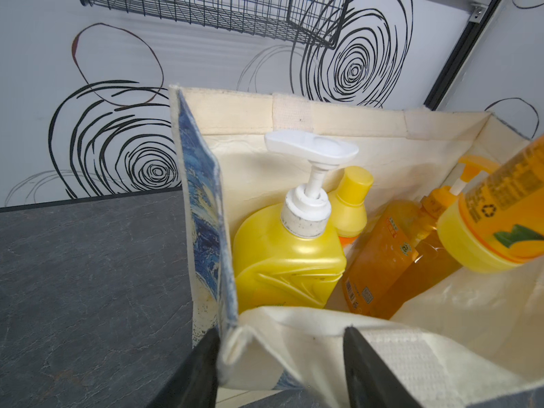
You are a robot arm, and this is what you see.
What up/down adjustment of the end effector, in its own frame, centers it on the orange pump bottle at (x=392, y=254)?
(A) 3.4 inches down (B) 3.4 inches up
A
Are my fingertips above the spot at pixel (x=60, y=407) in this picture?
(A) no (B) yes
B
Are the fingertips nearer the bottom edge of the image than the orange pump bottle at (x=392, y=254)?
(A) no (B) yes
B
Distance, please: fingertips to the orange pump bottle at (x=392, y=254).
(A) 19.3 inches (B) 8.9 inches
B
